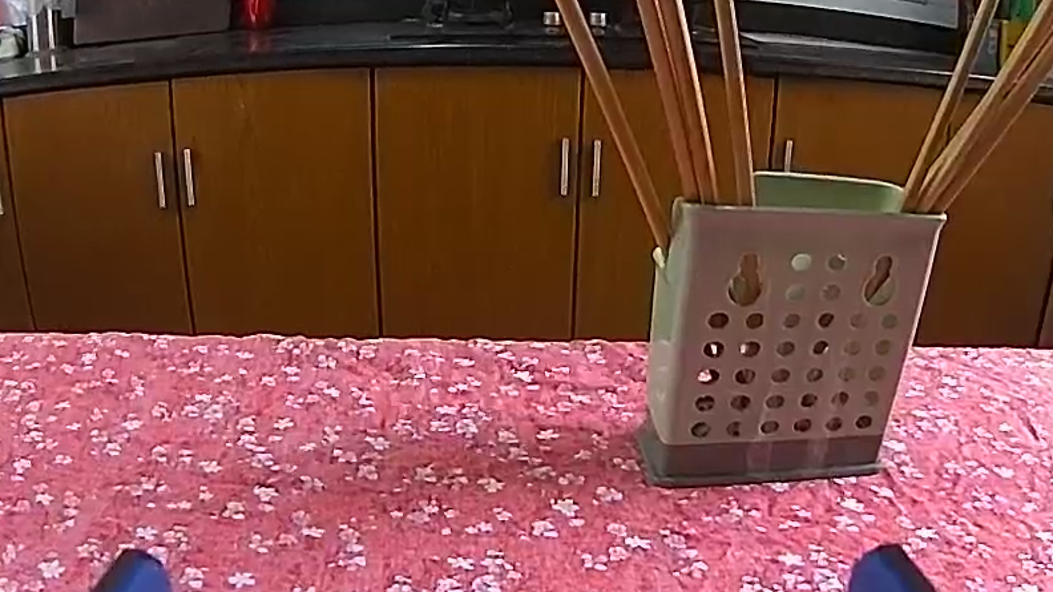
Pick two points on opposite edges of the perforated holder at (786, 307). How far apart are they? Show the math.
Actual size ≈ 15.3 cm
Edges: (775, 479), (807, 176)
Size in pixels = √((807 − 775)² + (479 − 176)²) = 305 px
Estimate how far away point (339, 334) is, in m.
1.579
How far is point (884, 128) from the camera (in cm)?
149.5
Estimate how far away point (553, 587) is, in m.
0.322
